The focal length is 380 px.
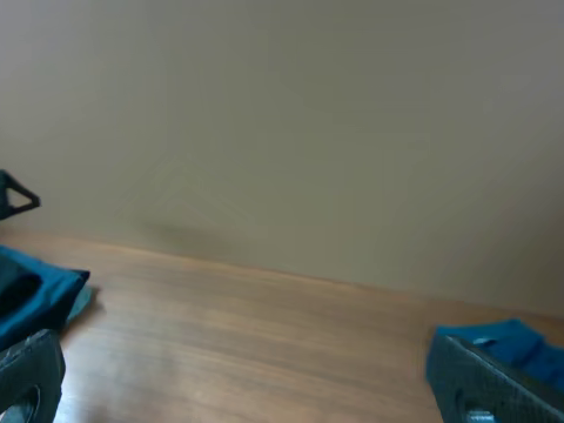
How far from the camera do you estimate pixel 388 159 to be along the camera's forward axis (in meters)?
0.634

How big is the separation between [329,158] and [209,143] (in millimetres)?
218

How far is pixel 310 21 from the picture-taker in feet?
1.784

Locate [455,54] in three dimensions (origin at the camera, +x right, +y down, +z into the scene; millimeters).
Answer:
(233, -212, 529)

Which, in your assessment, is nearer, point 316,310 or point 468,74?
point 468,74

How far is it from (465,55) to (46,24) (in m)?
0.677

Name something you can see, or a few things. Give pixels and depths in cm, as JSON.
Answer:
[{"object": "beige wall", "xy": [291, 140], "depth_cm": 65.1}]

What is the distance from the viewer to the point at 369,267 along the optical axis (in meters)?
0.768

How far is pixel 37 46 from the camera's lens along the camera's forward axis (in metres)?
0.659

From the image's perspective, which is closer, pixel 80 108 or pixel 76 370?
pixel 76 370

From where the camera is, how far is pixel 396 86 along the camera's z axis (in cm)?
56.8

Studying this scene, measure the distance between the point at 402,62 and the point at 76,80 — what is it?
0.567 m

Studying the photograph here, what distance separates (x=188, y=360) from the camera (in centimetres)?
64.8

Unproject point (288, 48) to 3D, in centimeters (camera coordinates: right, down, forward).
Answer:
(0.9, -24.4, 57.0)

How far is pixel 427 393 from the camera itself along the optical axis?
0.612 meters

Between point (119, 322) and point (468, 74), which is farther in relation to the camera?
point (119, 322)

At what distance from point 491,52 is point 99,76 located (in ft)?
2.046

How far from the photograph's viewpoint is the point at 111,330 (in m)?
0.697
